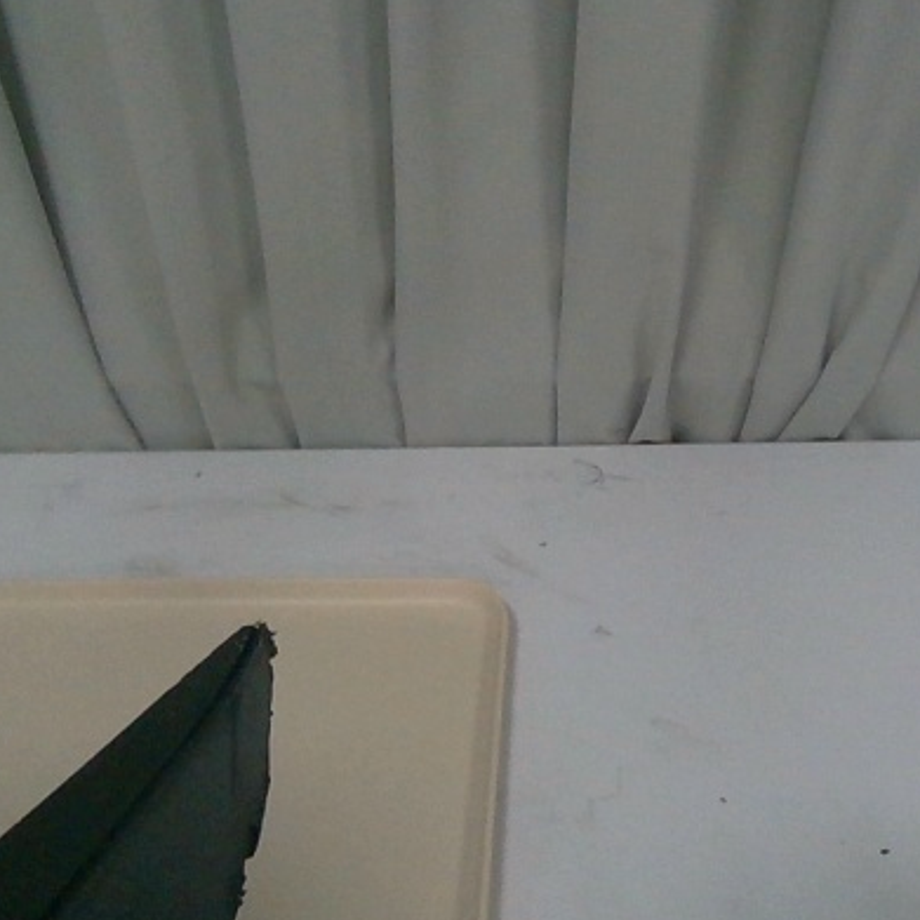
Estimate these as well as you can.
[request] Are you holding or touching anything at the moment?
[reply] I can't see the gripper holding anything in this view.
[request] The spot @ (351,787) sideways from the fingers: how far? No need to be exact. Tell me briefly.
[reply] Around 9 centimeters left.
[request] how about the spot @ (351,787), up or down from the gripper's centerline in the gripper cam? Tell me briefly.
[reply] Shift down.
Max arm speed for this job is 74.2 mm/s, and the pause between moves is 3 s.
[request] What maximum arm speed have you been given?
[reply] My maximum arm speed is 74.2 mm/s.
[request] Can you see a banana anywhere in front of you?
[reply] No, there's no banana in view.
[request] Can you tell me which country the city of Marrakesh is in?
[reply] Marrakesh is in Morocco.
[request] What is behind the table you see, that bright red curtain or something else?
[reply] A curtain, but it's grey, not red.
